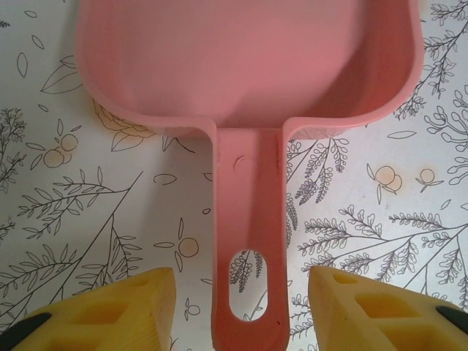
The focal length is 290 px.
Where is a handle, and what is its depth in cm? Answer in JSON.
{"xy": [249, 164], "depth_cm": 11.0}
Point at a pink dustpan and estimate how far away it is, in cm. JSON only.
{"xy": [227, 69], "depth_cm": 13.9}
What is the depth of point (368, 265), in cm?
13.2
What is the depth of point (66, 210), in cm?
13.3
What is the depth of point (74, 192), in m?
0.134
